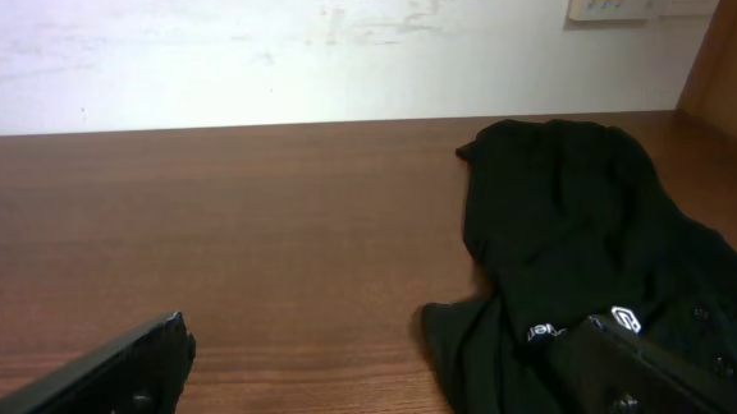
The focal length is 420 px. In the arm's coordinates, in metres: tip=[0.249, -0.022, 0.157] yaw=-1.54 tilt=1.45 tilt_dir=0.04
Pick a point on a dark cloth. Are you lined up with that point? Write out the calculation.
Dark cloth: pixel (585, 245)
Going straight down, the gripper lands: below the image
Gap right in the image: about 0.171 m
Gap up in the image: about 0.212 m
Image right, in the arm's axes = (cos(yaw), sin(yaw)) = (cos(-1.54), sin(-1.54)) = (0.031, -1.000)
Image up, in the arm's axes = (-sin(yaw), cos(yaw)) = (1.000, 0.031)
Move = gap right * image right + gap up * image up = 0.171 * (0.031, -1.000) + 0.212 * (1.000, 0.031) = (0.217, -0.164) m
Target = tip + move = (0.249, -0.022) + (0.217, -0.164) = (0.466, -0.186) m
Distance to move = sqrt(0.217^2 + (-0.164)^2) = 0.272 m
Lined up (within 0.02 m)? 0.272 >= 0.02, so no
